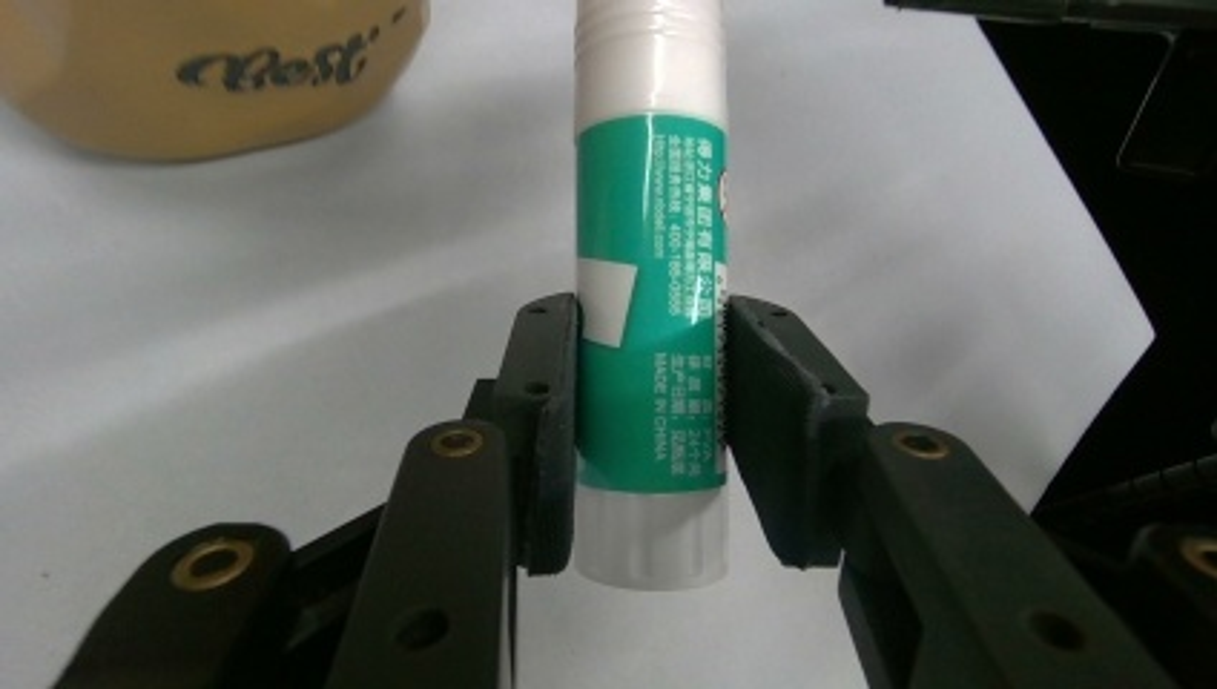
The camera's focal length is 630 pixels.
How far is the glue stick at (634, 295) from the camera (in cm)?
9.1
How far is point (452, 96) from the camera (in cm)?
16.3
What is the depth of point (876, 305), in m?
0.235
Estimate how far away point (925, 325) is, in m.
0.248
